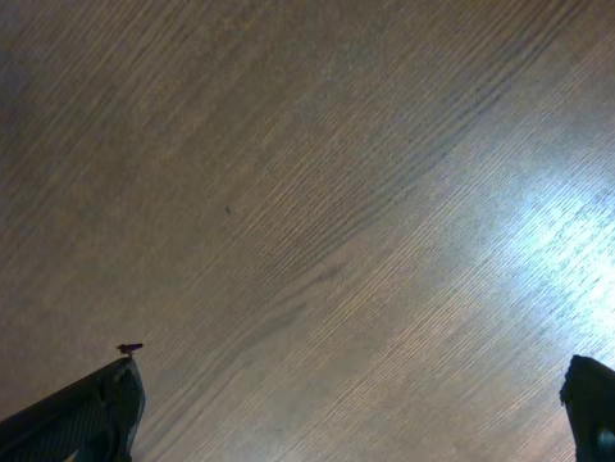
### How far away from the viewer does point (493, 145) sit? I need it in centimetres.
27.0cm or so.

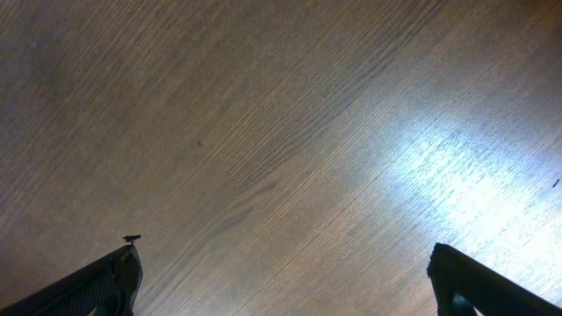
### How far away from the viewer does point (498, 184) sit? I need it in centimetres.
31.1cm or so.

